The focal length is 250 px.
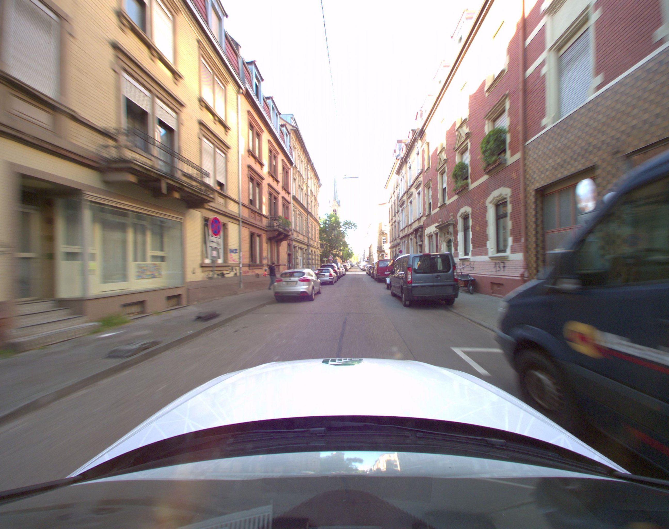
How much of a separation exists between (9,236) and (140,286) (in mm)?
3730

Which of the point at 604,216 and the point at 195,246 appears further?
the point at 195,246

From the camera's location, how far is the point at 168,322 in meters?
6.81

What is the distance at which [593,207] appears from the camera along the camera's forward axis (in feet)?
6.05

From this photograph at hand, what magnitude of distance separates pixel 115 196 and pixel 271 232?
11.2 m

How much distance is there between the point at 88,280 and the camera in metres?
6.06

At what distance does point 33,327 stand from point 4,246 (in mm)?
1598

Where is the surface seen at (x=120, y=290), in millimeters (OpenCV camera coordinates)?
(-6407, 802, 7344)

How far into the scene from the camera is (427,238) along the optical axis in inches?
798

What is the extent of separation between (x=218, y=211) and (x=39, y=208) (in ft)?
19.5

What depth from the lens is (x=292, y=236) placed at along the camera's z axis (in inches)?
974

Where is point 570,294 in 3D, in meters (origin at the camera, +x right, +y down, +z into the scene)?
(1.85, 0.25, 2.00)

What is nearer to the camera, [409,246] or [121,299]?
[121,299]

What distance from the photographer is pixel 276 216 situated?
20.4 metres

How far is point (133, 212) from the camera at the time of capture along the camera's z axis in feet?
23.5

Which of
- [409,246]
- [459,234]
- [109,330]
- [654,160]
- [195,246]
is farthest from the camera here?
[409,246]

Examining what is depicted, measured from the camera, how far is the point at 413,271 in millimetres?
8663

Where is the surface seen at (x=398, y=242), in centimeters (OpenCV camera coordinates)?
(762, -255, 3189)

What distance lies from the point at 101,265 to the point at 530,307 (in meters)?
9.44

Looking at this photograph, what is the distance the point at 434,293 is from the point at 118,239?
33.1ft

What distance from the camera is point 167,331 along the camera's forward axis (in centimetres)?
596

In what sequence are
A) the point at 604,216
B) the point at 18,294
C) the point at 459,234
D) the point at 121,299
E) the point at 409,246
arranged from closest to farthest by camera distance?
the point at 604,216 → the point at 18,294 → the point at 121,299 → the point at 459,234 → the point at 409,246
